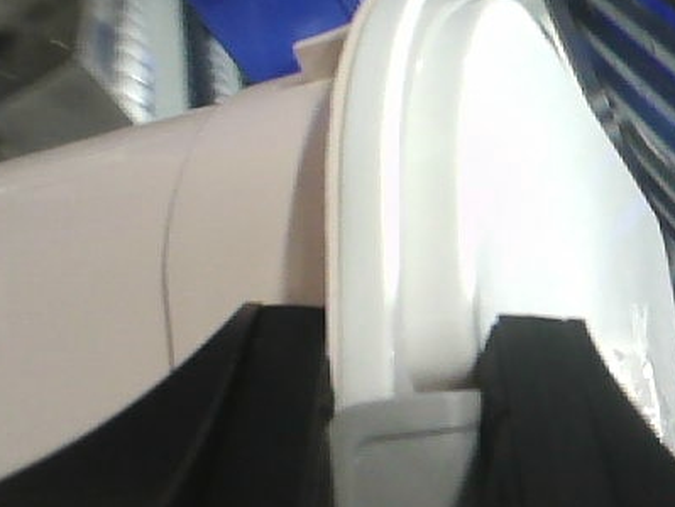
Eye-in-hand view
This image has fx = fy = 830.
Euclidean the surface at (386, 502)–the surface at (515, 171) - 7 cm
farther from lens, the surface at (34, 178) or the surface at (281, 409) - the surface at (34, 178)
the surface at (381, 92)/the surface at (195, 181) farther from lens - the surface at (195, 181)
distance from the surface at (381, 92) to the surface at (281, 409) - 5 cm
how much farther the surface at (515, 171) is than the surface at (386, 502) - 4 cm
